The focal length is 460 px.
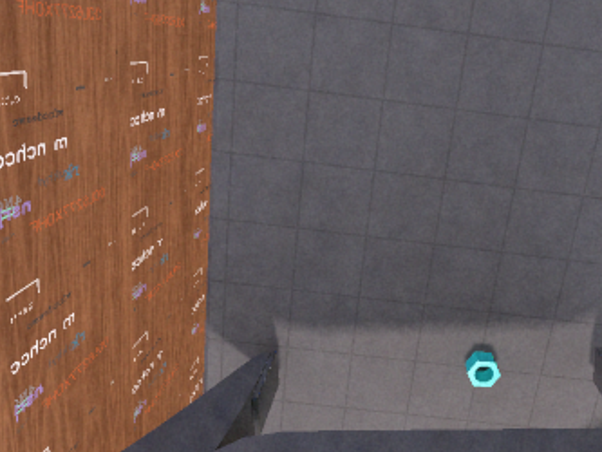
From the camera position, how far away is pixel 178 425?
133mm

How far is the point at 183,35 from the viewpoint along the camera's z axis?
0.575 metres

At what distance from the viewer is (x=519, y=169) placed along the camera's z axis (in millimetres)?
127

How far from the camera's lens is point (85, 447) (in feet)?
1.842

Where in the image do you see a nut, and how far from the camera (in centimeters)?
(483,376), 15.4 centimeters

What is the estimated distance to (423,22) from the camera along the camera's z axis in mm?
117

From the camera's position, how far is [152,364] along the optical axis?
26.88 inches

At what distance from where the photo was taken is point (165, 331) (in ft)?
2.304

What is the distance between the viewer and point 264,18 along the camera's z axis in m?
0.126
